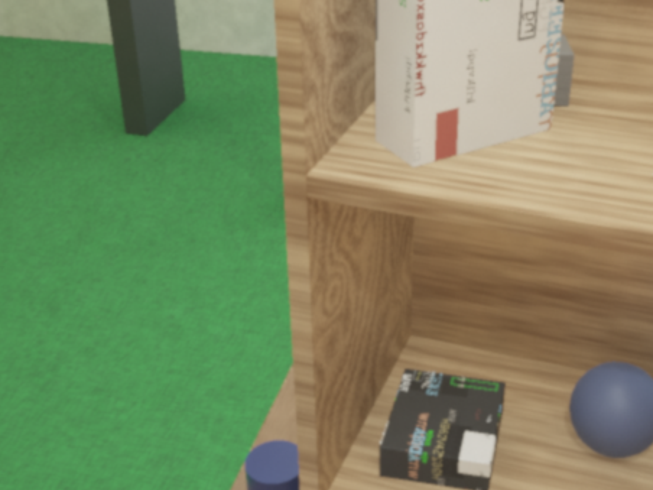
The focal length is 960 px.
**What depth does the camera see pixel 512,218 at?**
47.6 cm or so.

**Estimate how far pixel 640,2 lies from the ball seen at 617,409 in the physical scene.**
Best guess: 26.9 cm.

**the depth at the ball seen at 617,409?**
That's 62.7 cm.

